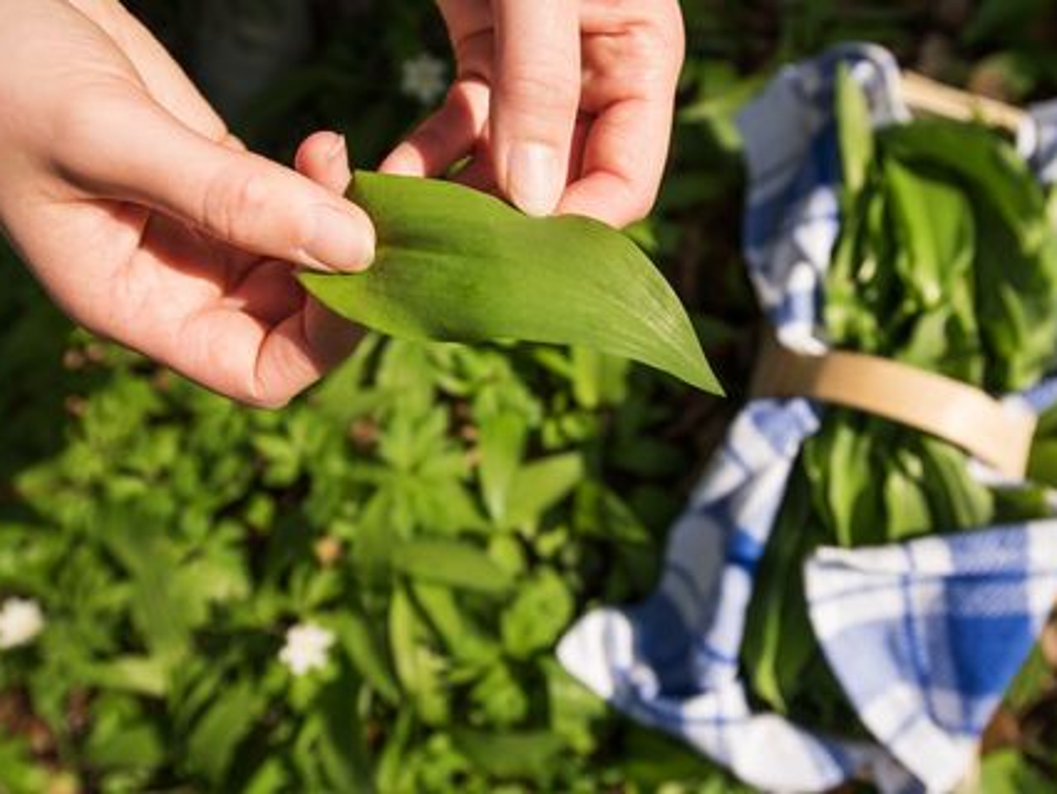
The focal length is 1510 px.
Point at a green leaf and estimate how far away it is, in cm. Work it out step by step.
Location: (509, 276)
Edge pixels: (301, 276), (688, 321)
Span in the image = √((688 − 301)² + (321 − 276)²) = 390 px
Physical span ≈ 9.0 cm
Depth = focal length × physical span ÷ span in the image = 1510 × 9.0 ÷ 390 = 34.8 cm
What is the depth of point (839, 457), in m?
0.502
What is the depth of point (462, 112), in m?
0.414
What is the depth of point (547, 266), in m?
0.346
